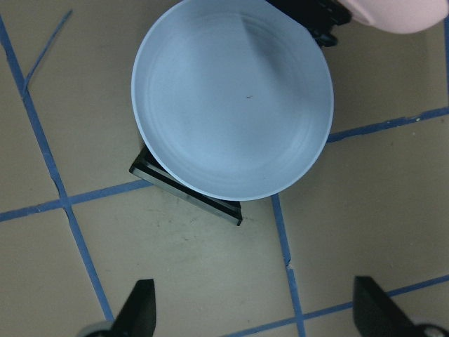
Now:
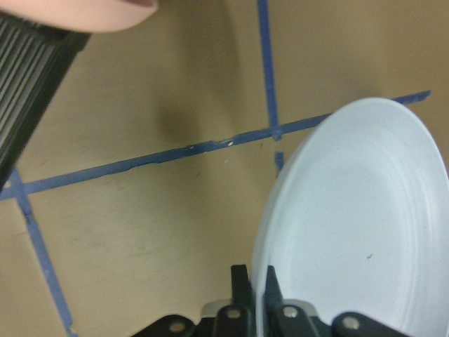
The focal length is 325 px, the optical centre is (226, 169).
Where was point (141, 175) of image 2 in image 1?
[349, 145]
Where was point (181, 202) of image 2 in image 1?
[376, 167]
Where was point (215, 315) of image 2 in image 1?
on the gripper
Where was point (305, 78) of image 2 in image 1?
out of view
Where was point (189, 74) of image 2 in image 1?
[392, 64]
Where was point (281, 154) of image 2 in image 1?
out of view
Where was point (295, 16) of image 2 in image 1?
out of view
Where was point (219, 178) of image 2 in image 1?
[407, 148]
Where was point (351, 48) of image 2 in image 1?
out of view
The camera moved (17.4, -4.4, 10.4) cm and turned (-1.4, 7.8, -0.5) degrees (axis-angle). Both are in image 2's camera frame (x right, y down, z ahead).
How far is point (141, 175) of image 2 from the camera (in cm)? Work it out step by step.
In image 1: (349, 145)
Lens distortion: small
Corrected for the turn = (349, 145) rotated by (1.4, -7.8, 0.5) degrees = (301, 139)
Disparity in x = 301 - 141 = 160 px
Pixels from centre = 301 - 226 = 75 px
Depth = (focal length · move right - pixels from centre · move ahead) / disparity = (325 · 17.4 - 75 · 10.4) / 160 = (5655 - 780) / 160 = 4875 / 160 = 30.5 cm
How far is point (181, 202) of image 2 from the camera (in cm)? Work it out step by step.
In image 1: (376, 167)
Lens distortion: small
Corrected for the turn = (376, 167) rotated by (1.4, -7.8, 0.5) degrees = (325, 160)
Disparity in x = 325 - 181 = 144 px
Pixels from centre = 325 - 226 = 99 px
Depth = (focal length · move right - pixels from centre · move ahead) / disparity = (325 · 17.4 - 99 · 10.4) / 144 = (5655 - 1029.6) / 144 = 4625.4 / 144 = 32.1 cm
